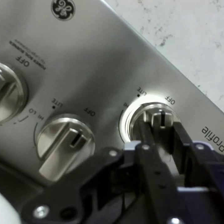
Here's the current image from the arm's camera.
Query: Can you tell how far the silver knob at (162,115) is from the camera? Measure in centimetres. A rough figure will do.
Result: 16
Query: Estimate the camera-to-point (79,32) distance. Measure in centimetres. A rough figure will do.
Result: 17
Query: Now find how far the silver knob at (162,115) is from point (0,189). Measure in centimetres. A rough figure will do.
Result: 15
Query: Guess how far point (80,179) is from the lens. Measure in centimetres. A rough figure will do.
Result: 10
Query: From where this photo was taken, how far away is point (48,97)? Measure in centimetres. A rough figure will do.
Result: 18
